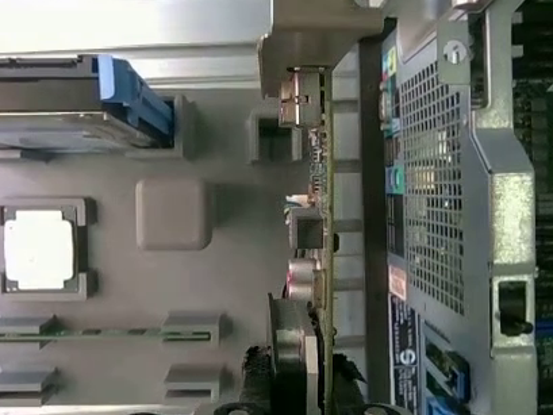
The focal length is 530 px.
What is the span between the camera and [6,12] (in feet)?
1.145

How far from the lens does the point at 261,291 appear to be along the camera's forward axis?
1.160 feet

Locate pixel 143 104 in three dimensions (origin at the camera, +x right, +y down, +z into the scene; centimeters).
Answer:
(-6.0, -4.7, 24.1)

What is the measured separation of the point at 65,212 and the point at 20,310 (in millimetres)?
73

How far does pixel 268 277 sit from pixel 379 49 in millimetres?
163

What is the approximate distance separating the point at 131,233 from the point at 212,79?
0.115 meters

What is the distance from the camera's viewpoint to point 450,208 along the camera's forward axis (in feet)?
0.754

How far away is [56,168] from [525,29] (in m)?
0.313

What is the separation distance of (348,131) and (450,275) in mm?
150

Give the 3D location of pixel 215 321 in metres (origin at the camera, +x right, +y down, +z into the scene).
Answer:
(-0.039, 0.072, 0.339)

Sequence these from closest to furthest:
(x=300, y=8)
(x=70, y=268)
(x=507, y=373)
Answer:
(x=300, y=8), (x=507, y=373), (x=70, y=268)

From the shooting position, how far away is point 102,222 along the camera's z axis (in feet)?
1.137

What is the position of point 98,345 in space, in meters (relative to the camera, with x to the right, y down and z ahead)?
(-0.118, 0.091, 0.348)

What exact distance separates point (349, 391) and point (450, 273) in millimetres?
117

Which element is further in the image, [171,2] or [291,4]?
[171,2]

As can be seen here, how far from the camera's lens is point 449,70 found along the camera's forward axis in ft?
0.665

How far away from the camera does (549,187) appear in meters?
0.342

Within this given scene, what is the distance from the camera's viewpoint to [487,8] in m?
0.202

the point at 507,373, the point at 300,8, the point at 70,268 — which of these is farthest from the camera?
the point at 70,268

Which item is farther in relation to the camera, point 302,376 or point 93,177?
point 93,177

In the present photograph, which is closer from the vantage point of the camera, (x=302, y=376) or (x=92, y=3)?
(x=302, y=376)

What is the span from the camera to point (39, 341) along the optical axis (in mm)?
322

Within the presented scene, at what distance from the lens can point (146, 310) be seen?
1.151 feet
